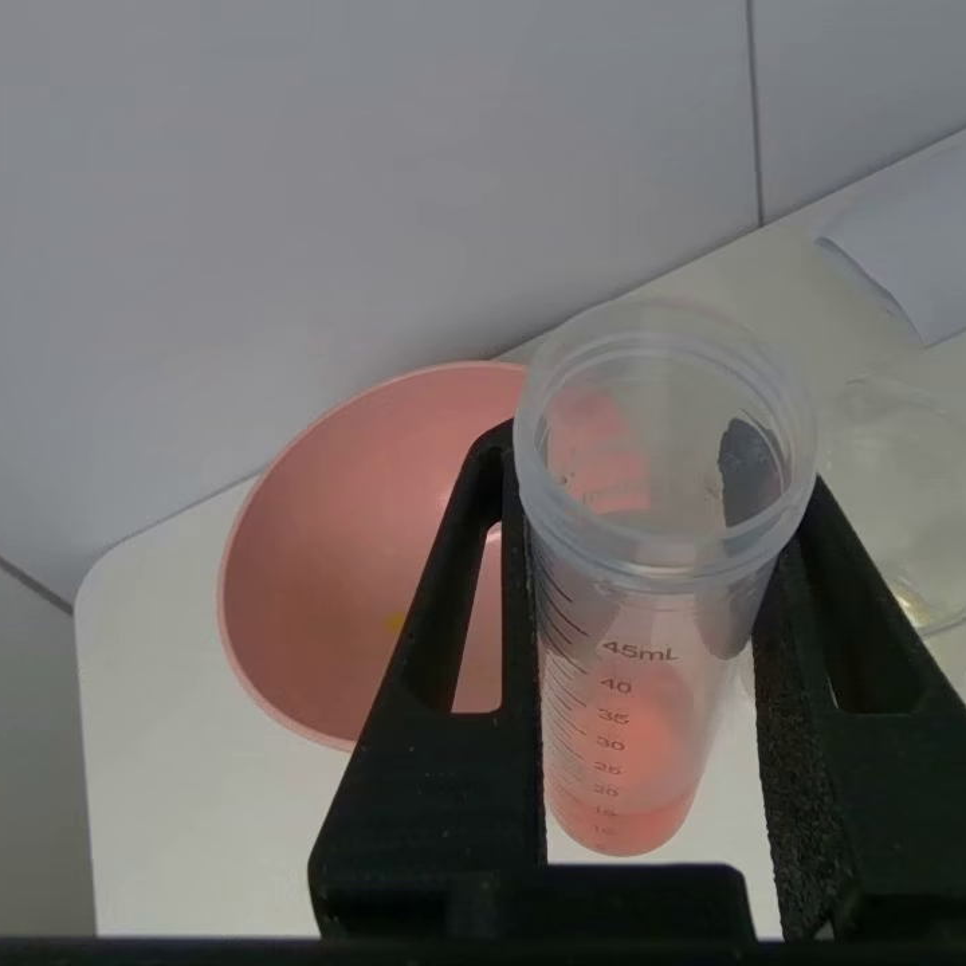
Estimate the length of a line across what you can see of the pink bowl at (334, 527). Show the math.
True span ≈ 13.4 cm
Edge pixels: (260, 703), (421, 370)
Span in pixels = sqrt((421 - 260)^2 + (703 - 370)^2) = 370 px
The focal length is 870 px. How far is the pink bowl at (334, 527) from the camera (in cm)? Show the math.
Depth = focal length * true span / span in pixels = 870 * 13.4 / 370 = 31.5 cm
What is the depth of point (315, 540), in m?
0.34
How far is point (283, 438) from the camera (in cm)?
41.5
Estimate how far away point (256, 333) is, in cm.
36.8
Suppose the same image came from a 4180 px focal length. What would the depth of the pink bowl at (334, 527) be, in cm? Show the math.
Depth = focal length * true span / span in pixels = 4180 * 13.4 / 370 = 151.4 cm
